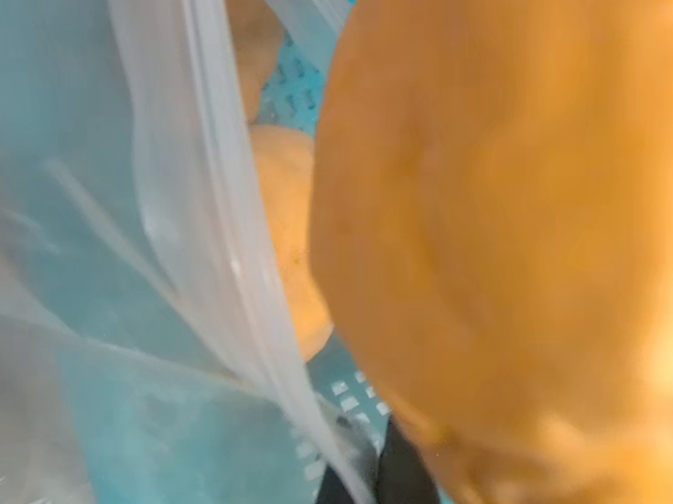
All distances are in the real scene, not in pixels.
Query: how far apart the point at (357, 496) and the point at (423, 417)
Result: 23 mm
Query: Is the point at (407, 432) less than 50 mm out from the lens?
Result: nope
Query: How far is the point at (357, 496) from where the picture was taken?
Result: 85 mm
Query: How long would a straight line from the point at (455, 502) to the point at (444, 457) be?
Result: 5 mm
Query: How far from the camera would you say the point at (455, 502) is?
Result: 69 mm
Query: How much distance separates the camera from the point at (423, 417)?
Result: 66 mm
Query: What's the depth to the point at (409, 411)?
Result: 68 mm
